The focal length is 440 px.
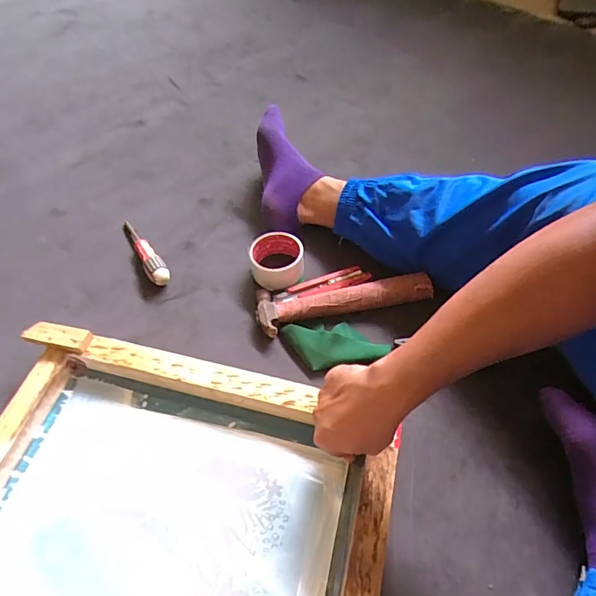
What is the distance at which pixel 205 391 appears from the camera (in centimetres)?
56.2

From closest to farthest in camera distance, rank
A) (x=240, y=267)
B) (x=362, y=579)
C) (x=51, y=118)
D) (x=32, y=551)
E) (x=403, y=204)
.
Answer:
(x=362, y=579)
(x=32, y=551)
(x=403, y=204)
(x=240, y=267)
(x=51, y=118)

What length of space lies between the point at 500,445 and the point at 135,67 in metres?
1.074

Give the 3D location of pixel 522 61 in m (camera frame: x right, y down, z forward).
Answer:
(0.529, -0.557, 1.039)

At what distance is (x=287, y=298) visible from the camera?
65.7cm

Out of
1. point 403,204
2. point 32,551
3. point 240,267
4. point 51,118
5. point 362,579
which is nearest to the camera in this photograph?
point 362,579

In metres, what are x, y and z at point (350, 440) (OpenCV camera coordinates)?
(0.053, 0.145, 0.448)

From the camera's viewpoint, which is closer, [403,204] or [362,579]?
[362,579]

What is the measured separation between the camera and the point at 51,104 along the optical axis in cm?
100.4

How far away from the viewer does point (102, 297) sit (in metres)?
0.685

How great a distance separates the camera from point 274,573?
0.466m

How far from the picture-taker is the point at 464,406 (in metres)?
0.559

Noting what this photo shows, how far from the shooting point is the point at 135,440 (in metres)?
0.556

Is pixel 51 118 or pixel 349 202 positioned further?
pixel 51 118

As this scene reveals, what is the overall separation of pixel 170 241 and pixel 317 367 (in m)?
0.336

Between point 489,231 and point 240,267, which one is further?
point 240,267

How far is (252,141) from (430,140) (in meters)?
0.379

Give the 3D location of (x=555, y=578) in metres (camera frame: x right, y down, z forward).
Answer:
(0.258, 0.282, 0.442)

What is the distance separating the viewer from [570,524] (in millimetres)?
462

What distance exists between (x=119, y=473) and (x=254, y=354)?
22.5 cm

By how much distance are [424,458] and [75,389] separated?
45.8 cm

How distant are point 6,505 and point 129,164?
60.0 cm

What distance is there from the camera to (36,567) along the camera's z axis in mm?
477
